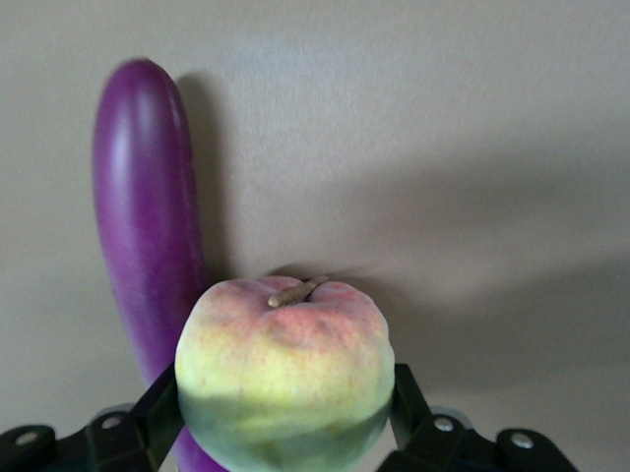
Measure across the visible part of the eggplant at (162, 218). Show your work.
Actual size ≈ 3.8 cm
Edges: (98, 228), (197, 214)
Size in the image = sqrt((197 - 98)^2 + (228 - 214)^2) = 100 px
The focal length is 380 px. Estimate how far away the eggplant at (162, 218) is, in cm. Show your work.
Depth = focal length * actual size / size in the image = 380 * 3.8 / 100 = 14.4 cm
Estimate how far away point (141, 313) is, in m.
0.151
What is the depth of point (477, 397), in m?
0.168
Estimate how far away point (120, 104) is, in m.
0.136
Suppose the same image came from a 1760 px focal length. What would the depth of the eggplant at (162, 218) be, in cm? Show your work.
Depth = focal length * actual size / size in the image = 1760 * 3.8 / 100 = 66.9 cm
